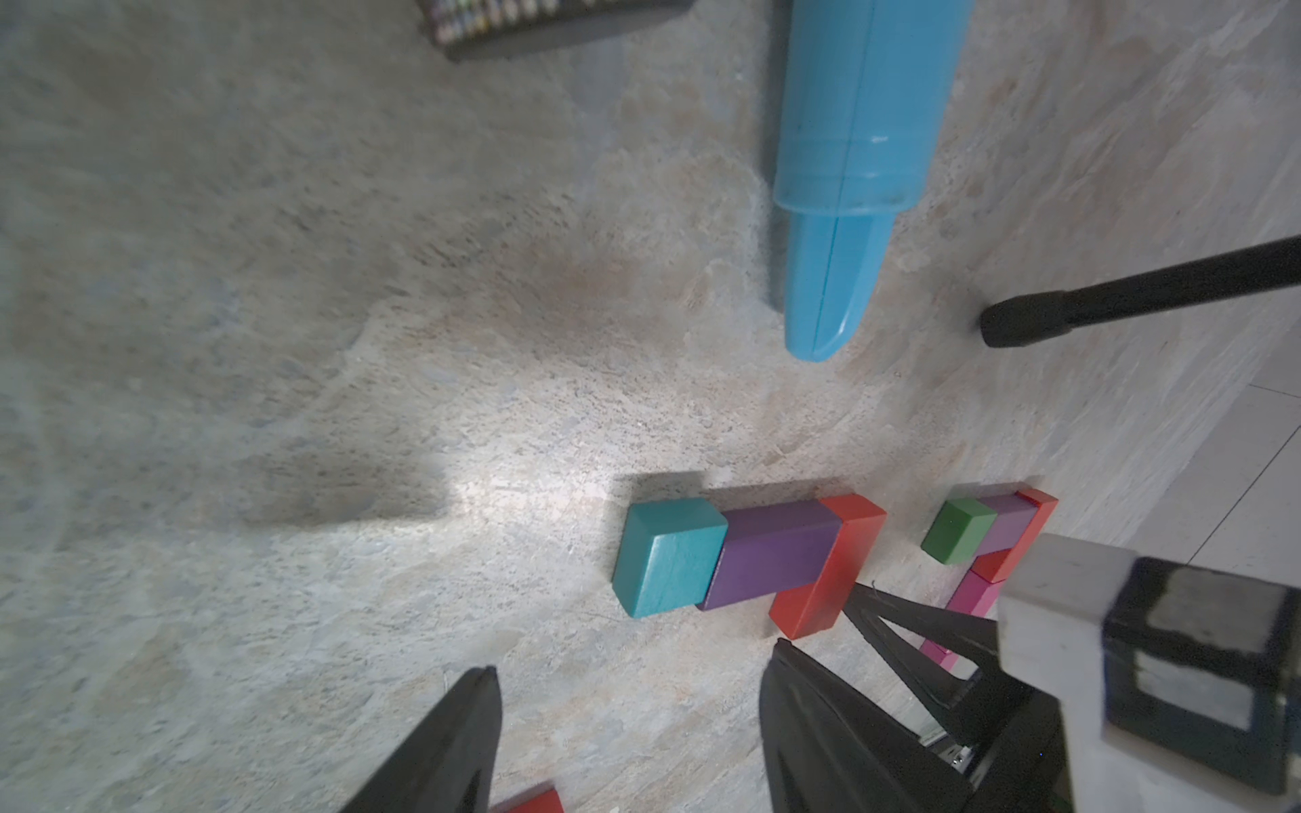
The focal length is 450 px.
the red block at [806, 608] camera depth	19.1 centimetres
the green square at [964, 520] width across	2.7 centimetres
width of the teal block at [675, 532] in scene	3.1 centimetres
the teal block at [675, 532] distance from lens	13.2 centimetres
